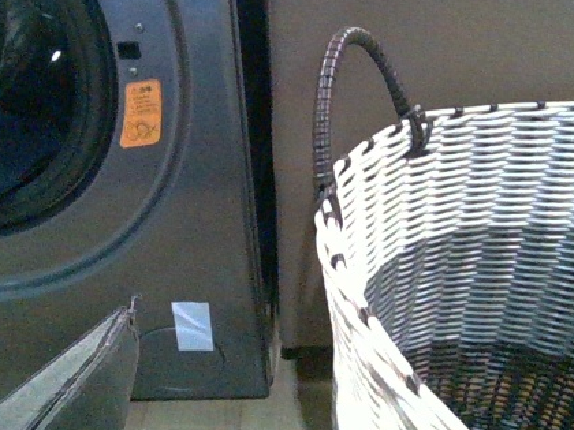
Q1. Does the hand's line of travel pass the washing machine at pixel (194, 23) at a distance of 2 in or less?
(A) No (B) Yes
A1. A

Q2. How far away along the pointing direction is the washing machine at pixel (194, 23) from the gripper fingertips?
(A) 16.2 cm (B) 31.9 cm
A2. B

